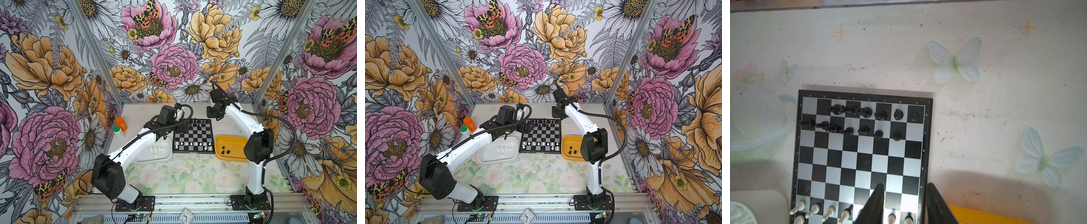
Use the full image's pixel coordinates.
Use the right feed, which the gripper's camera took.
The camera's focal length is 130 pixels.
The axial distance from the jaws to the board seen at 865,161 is 13 cm.
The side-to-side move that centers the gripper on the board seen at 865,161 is 8 cm to the left.
